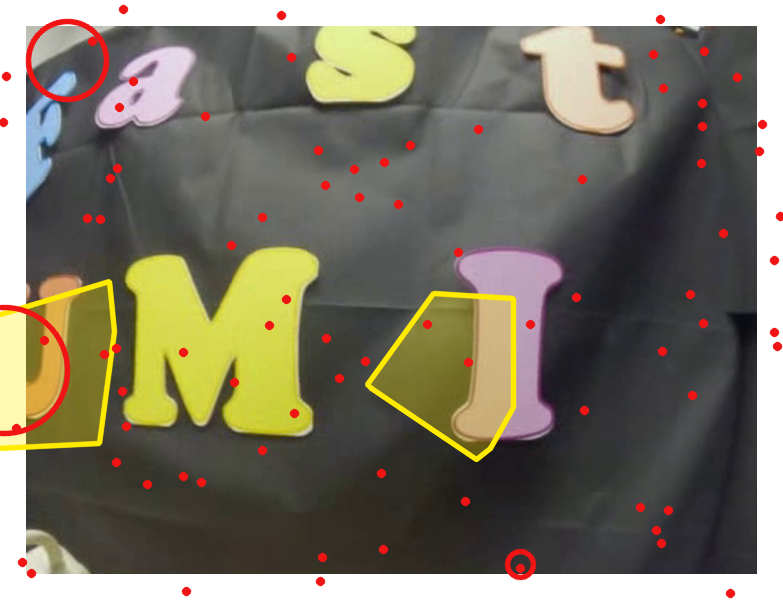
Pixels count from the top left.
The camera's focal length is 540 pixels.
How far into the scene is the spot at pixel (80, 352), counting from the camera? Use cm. 82.6 centimetres
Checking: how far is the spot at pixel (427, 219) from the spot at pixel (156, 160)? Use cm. 51.6 centimetres
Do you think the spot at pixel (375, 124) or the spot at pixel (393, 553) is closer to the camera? the spot at pixel (393, 553)
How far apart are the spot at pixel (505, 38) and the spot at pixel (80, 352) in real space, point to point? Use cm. 105.1 centimetres
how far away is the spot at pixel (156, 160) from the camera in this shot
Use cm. 85.9 centimetres
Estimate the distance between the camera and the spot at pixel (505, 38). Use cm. 89.9 centimetres
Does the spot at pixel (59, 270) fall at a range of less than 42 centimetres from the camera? no
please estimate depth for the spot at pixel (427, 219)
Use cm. 81.2 centimetres
